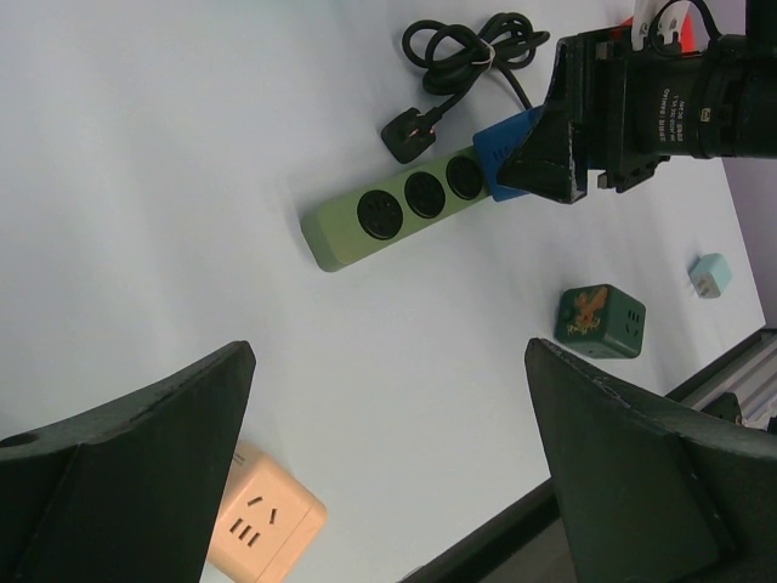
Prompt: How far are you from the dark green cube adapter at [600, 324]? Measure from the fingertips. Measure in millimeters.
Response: 332mm

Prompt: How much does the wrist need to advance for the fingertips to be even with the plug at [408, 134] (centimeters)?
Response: 25.7cm

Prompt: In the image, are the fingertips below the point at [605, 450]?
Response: no

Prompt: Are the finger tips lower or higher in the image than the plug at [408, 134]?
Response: lower

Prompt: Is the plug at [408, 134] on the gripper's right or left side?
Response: right

